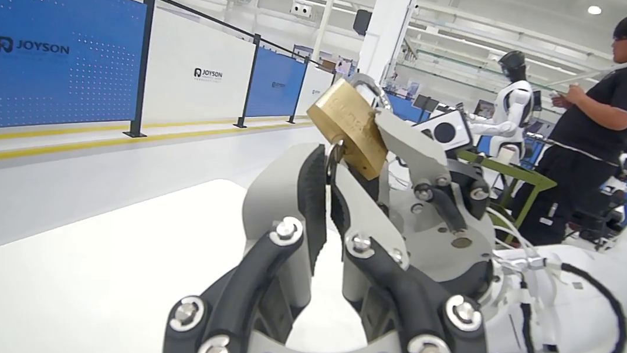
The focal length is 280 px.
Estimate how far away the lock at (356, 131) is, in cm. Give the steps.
Actual size ~ 5.4 cm
Opposite edges: (323, 94), (383, 162)
Size in the image = sqrt((383 - 323)**2 + (162 - 94)**2) = 91 px
Distance from the camera = focal length * actual size / size in the image = 280 * 5.4 / 91 = 16.6 cm
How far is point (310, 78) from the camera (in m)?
4.78
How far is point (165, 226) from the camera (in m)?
0.50
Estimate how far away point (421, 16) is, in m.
6.92
